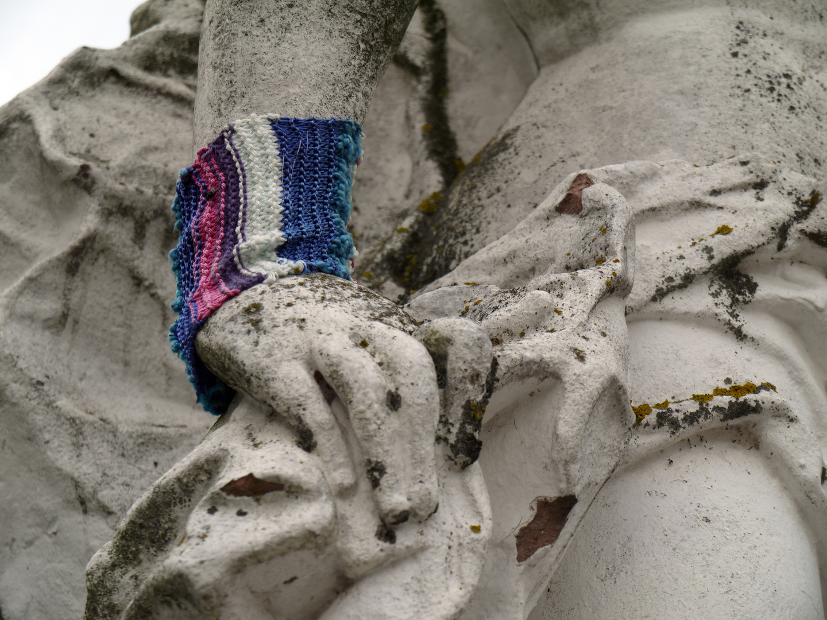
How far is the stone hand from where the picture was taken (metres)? 0.664 metres or so.
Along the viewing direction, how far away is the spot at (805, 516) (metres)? About 0.822 metres.
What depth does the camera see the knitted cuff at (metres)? I'd estimate 0.758 metres.
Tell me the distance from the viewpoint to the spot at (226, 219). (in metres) 0.765 metres, roughly.
